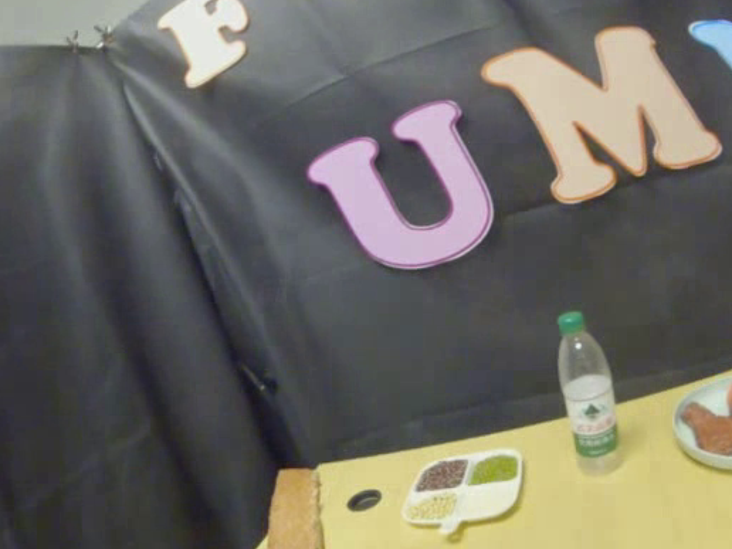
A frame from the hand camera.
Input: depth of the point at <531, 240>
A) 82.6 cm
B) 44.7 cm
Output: A) 82.6 cm
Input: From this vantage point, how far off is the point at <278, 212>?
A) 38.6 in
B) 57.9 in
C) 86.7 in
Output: A) 38.6 in
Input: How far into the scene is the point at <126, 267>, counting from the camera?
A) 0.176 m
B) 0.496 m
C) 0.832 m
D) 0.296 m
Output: C) 0.832 m
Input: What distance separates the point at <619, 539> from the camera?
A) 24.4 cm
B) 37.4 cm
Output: B) 37.4 cm
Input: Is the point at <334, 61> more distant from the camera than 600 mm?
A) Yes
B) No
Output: A) Yes
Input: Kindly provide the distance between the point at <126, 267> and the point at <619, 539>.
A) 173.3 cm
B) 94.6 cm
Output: B) 94.6 cm
